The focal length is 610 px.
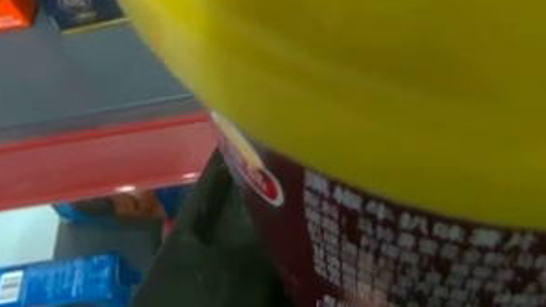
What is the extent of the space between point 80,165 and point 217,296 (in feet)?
0.97

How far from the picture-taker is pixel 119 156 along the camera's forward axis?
349 mm

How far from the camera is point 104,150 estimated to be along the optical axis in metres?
0.35

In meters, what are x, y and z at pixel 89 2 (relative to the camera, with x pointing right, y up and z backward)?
(-0.101, 0.085, -0.353)

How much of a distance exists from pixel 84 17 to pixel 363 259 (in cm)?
34.0

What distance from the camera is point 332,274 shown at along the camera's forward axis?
61 millimetres

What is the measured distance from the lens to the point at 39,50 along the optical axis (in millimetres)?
371

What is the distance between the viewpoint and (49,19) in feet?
1.25

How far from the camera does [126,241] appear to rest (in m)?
0.72

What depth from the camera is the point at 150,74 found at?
34.7 centimetres

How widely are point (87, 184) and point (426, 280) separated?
0.33 meters

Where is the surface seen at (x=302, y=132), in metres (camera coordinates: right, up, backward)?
(0.002, 0.001, -0.041)

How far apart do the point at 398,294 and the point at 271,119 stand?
0.082 ft

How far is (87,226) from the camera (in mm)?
746

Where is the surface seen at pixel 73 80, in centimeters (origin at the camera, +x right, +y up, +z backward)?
(-10.9, 4.1, -35.6)

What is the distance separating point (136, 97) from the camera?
343 mm
